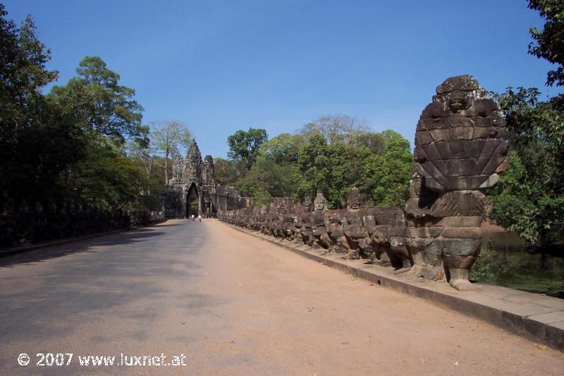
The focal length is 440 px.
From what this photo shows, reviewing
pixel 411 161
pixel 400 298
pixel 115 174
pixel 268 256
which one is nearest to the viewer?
pixel 400 298

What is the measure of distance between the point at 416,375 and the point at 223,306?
301 cm

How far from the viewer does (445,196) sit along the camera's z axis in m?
6.22

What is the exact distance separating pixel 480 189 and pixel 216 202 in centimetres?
6349

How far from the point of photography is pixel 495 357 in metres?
3.77

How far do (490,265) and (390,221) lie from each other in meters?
10.4

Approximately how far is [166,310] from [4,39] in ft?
50.3

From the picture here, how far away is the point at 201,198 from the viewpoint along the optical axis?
67.9 meters

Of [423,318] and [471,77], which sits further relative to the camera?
[471,77]

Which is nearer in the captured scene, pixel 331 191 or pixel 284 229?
pixel 284 229

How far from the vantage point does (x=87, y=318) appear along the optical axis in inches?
200

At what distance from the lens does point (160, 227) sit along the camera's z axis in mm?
38750

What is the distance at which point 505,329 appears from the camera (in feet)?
14.7

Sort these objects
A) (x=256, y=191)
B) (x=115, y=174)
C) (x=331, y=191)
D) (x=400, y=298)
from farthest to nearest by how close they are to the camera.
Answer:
1. (x=256, y=191)
2. (x=331, y=191)
3. (x=115, y=174)
4. (x=400, y=298)

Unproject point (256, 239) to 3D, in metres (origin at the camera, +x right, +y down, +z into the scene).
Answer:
(-1.27, 2.53, 21.91)

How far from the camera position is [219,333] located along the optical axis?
177 inches

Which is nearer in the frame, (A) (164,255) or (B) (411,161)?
(A) (164,255)

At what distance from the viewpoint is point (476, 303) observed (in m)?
4.98

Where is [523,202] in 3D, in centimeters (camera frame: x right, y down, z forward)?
(953, 57, 1747)

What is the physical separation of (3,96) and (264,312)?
1670 cm

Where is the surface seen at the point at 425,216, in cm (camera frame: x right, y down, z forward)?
(210, 42, 648)

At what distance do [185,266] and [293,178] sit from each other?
32720mm

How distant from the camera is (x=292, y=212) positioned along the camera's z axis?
74.3 ft
